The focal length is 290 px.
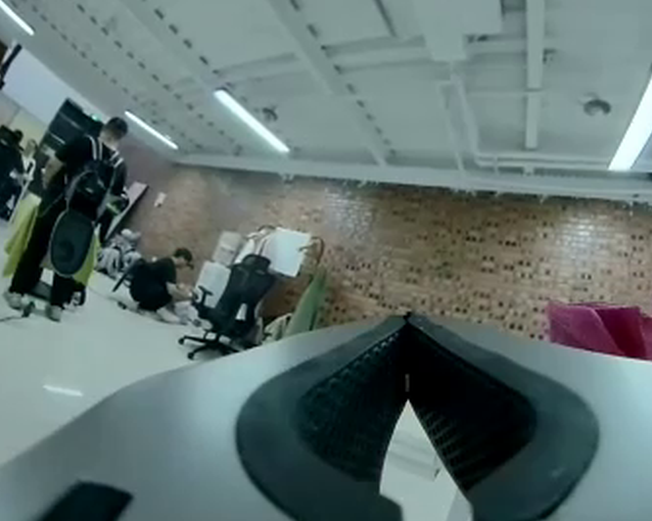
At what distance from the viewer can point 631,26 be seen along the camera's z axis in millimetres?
816

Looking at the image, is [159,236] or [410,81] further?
[159,236]

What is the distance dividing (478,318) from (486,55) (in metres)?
2.36

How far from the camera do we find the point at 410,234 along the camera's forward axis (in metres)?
3.23

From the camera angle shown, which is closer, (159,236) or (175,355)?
(175,355)

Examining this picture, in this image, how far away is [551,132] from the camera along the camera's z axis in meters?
2.10

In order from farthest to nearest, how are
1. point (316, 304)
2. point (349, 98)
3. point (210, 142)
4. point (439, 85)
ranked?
point (210, 142) > point (316, 304) > point (349, 98) > point (439, 85)

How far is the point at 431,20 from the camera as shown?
124.5 cm

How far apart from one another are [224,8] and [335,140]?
7.082ft

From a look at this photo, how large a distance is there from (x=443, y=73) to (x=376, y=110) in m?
1.01

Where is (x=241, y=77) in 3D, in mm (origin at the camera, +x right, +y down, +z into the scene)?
(-1120, -2105, 3163)

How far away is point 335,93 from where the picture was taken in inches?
100.91

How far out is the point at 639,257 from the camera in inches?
74.13

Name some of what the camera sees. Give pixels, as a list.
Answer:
- cloth (607, 328)

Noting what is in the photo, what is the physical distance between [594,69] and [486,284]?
2.16 metres

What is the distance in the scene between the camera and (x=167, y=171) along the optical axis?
21.738 feet

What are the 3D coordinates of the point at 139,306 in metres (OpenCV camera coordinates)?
(-2.244, 0.641, 3.620)

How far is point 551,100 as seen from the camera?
174.7cm
